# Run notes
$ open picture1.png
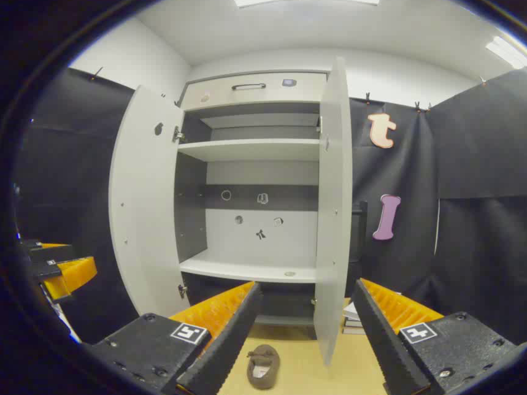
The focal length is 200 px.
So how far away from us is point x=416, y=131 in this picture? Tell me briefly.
The distance from the camera to point x=416, y=131 is 92.7 centimetres.
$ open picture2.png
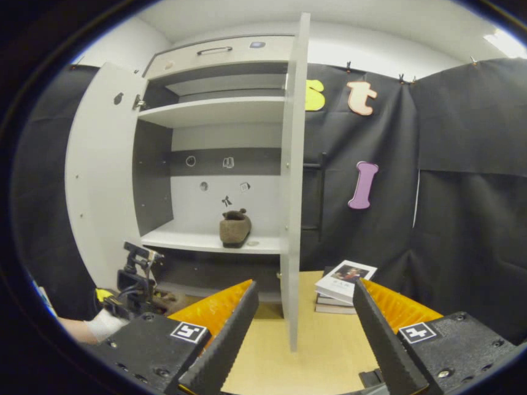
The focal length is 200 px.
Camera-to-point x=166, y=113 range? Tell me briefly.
The camera's distance to point x=166, y=113 comes out to 50.6 centimetres.
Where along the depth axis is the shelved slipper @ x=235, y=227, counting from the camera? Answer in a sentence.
The shelved slipper @ x=235, y=227 lies at roughly 53.3 centimetres from the camera.
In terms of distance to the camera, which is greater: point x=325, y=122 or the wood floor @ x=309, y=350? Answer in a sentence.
Comparing the wood floor @ x=309, y=350 and point x=325, y=122, the more distant object is point x=325, y=122.
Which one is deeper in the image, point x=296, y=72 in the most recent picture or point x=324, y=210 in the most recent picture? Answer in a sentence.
Given point x=324, y=210 in the most recent picture and point x=296, y=72 in the most recent picture, the farther one from the lens is point x=324, y=210 in the most recent picture.
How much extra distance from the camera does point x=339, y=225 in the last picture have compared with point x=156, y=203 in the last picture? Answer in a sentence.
Behind point x=156, y=203 in the last picture, at a greater camera distance, sits point x=339, y=225 in the last picture, by 37.8 centimetres.
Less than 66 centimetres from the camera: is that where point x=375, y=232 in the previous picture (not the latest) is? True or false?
false
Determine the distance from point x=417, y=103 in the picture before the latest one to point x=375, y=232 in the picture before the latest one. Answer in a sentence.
The distance from point x=417, y=103 in the picture before the latest one to point x=375, y=232 in the picture before the latest one is 109.6 centimetres.
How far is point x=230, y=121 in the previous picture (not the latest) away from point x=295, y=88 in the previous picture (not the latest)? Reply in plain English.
Straight-line distance, point x=230, y=121 in the previous picture (not the latest) to point x=295, y=88 in the previous picture (not the latest): 31.3 centimetres.
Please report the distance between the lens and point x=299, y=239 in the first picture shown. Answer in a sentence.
Point x=299, y=239 in the first picture shown appears at a camera distance of 80.5 centimetres.
